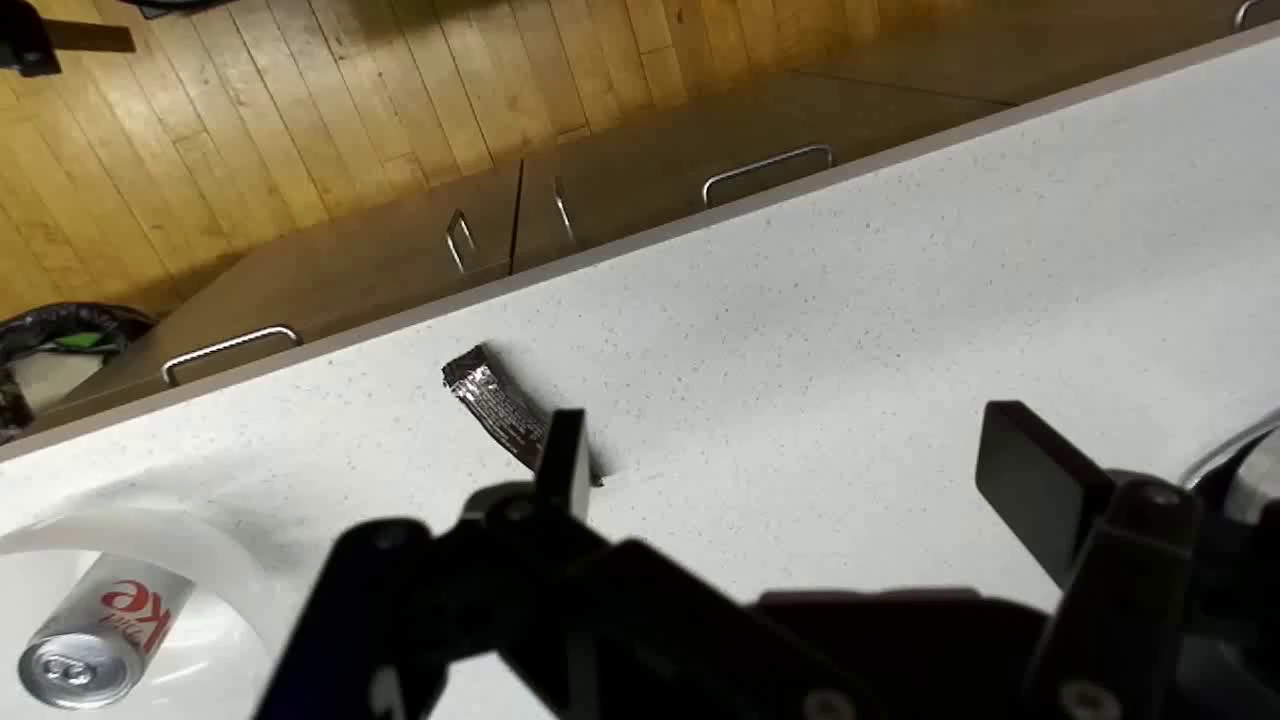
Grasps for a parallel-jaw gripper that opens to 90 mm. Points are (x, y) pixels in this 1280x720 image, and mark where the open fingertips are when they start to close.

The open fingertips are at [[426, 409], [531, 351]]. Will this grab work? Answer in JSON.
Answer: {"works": true}

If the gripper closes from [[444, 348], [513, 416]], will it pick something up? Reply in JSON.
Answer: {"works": false, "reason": "finger_hits_object"}

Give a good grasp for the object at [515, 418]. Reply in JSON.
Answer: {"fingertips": [[467, 419], [528, 378]]}

